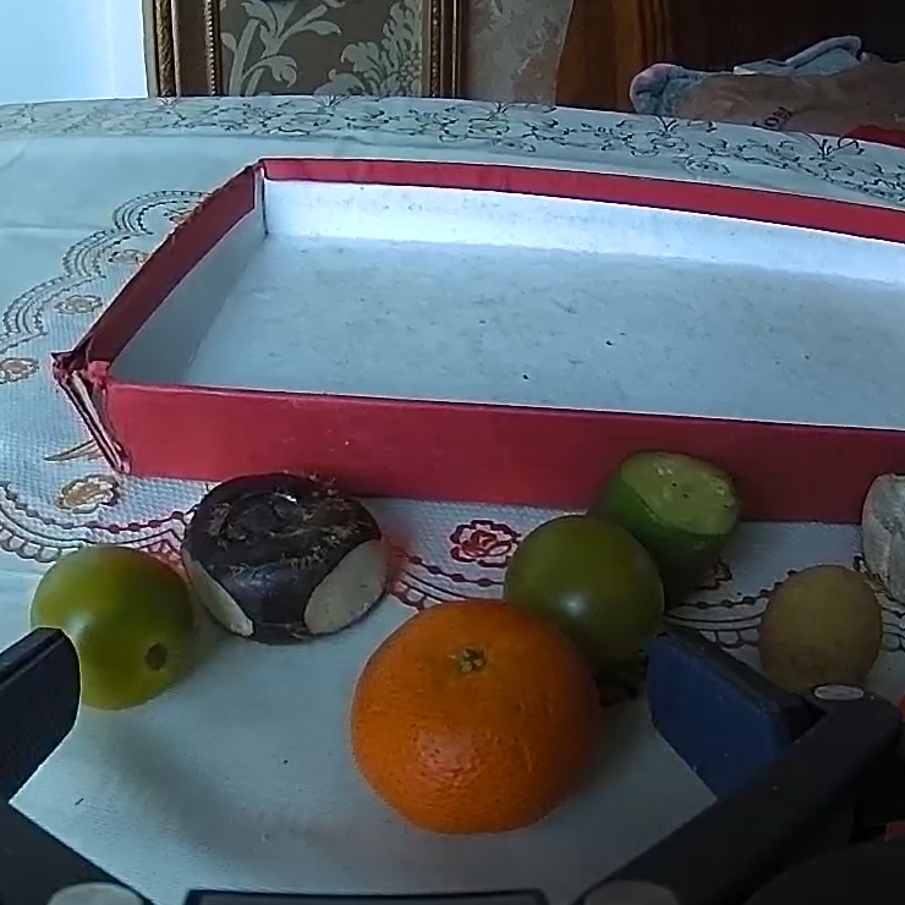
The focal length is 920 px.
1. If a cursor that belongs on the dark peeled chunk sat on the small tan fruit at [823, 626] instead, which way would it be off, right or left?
right
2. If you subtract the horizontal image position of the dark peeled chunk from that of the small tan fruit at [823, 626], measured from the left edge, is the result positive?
yes
